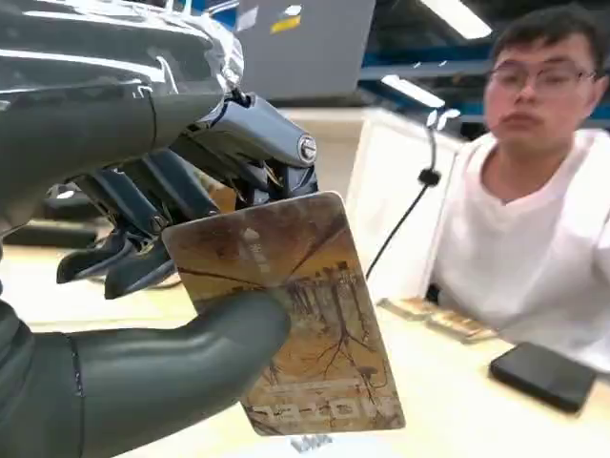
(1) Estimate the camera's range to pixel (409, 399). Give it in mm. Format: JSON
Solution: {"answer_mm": 331}
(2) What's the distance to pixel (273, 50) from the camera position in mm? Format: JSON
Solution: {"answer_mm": 646}
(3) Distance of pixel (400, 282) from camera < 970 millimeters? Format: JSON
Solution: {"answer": true}
